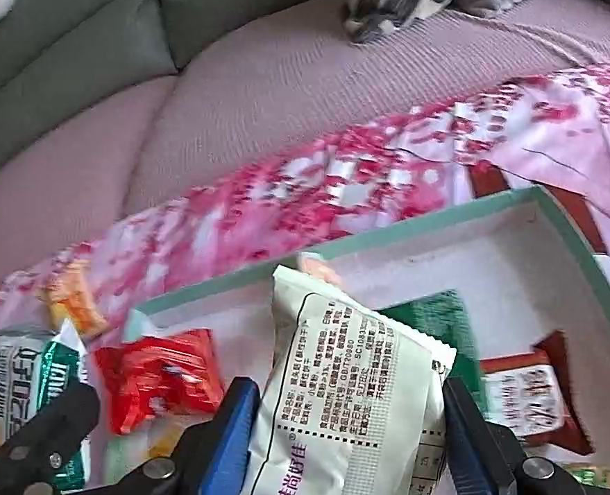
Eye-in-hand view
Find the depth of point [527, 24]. 16.3 inches
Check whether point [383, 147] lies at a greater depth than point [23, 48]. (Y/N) N
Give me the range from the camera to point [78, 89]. 33.9 inches
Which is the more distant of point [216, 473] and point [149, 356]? point [149, 356]
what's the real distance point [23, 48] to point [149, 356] 42.1 inches
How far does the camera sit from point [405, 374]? 4.0 inches
